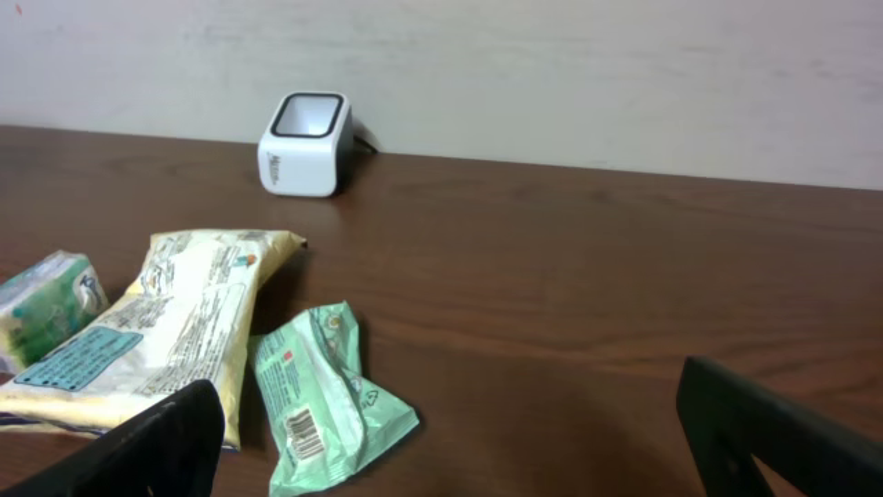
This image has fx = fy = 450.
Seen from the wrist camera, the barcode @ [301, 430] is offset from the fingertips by 2.7 in to the left.
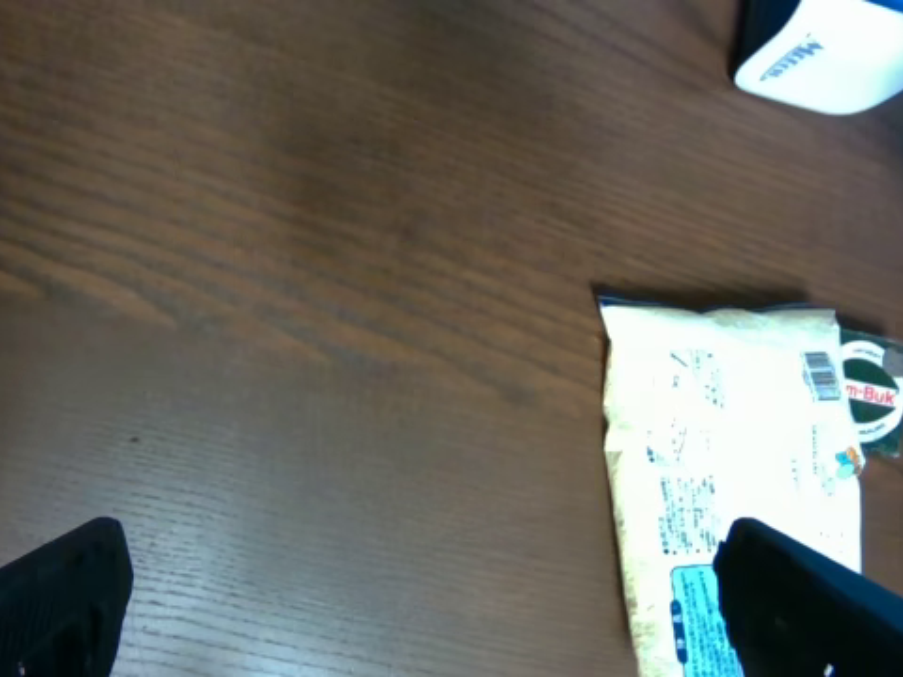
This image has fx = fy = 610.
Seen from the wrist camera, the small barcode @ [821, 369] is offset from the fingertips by 7.8 in to the right.
